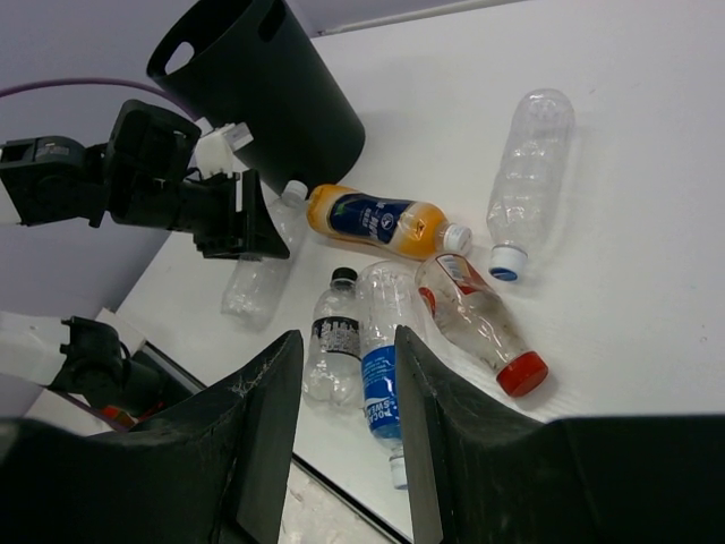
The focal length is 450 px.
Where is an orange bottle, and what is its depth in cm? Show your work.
Pixel: (414, 229)
Endpoints: (385, 247), (394, 199)
Size in the image = sqrt((394 - 385)^2 + (247 - 199)^2) = 49 px
True size ≈ 5.3 cm
Depth = focal length * true size / size in the image = 450 * 5.3 / 49 = 48.7 cm
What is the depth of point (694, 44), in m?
0.46
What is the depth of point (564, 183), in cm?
46.0
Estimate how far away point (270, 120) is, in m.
0.55
